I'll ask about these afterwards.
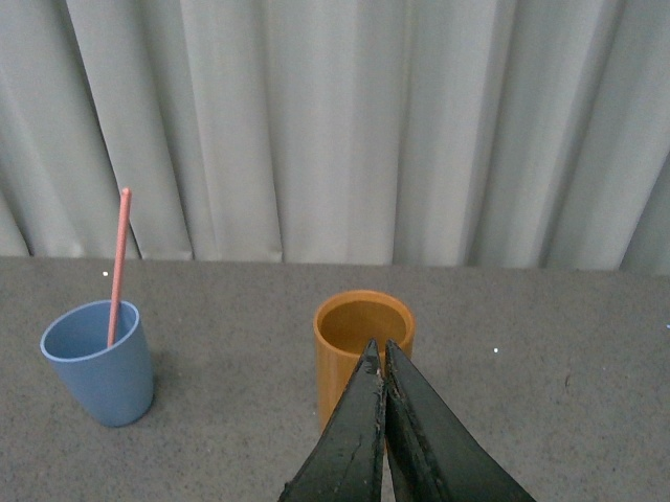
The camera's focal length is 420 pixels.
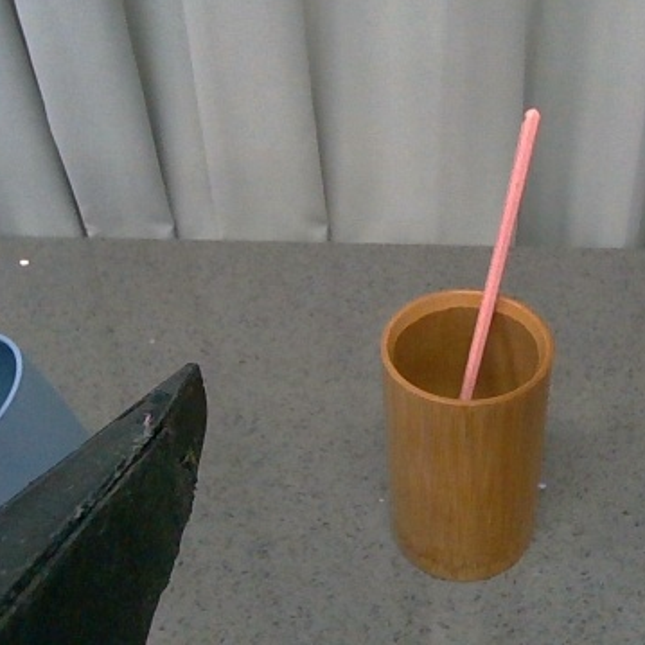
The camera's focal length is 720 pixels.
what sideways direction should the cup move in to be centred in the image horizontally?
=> left
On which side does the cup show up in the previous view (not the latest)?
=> left
